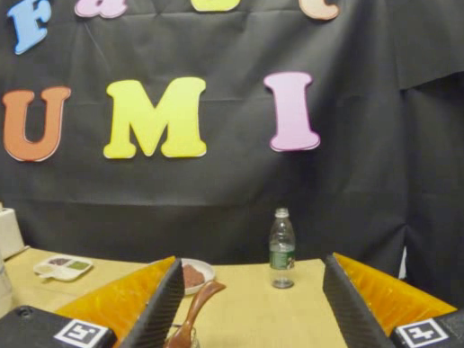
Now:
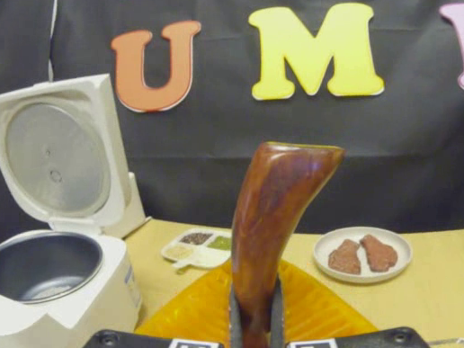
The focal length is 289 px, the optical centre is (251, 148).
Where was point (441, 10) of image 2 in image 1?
[266, 80]
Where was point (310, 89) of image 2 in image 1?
[147, 151]
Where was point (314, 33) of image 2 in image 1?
[154, 104]
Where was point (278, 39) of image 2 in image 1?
[126, 108]
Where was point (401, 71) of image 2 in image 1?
[222, 136]
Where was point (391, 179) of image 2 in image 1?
[211, 222]
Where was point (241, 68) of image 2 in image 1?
[97, 131]
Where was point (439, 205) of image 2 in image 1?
[258, 244]
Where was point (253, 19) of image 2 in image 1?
[109, 89]
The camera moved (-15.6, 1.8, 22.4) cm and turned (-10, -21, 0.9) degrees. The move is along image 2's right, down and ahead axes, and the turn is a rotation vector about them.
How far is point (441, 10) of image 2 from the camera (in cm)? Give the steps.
Match in image 1: (266, 80)
Lens distortion: too large to triangulate
Depth by eye ≈ 59.5 cm
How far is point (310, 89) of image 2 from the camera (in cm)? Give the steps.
Match in image 1: (147, 151)
Lens distortion: too large to triangulate
Depth by eye ≈ 73.8 cm
